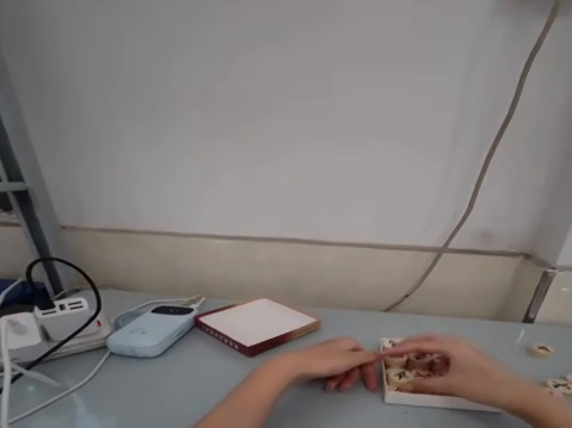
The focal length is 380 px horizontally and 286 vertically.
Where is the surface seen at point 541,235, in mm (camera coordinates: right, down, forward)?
(394, 41, 552)

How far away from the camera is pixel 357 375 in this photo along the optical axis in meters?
0.351

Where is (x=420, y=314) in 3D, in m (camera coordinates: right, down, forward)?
(0.224, 0.216, 0.575)

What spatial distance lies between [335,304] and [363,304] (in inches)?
1.87

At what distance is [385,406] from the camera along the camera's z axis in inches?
12.25

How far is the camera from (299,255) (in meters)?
0.631

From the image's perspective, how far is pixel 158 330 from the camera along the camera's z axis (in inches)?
17.30

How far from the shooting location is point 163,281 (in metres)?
0.685

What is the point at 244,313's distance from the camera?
50.2 cm

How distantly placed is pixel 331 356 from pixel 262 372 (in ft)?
0.232

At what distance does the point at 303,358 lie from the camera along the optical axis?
0.319m

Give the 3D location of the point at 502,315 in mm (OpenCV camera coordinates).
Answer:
(357, 216, 557)

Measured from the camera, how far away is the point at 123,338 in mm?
425

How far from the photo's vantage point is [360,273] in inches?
23.65
